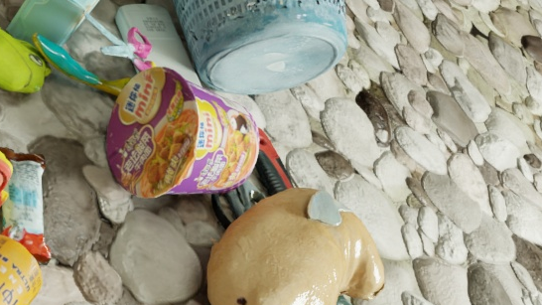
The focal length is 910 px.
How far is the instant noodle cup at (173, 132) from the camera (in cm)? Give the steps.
Opposite edges: (106, 134), (259, 134)
Actual size ≈ 13.3 cm
Apparent size = 259 - 106 = 153 px
Depth = focal length * actual size / apparent size = 910 * 13.3 / 153 = 79.1 cm
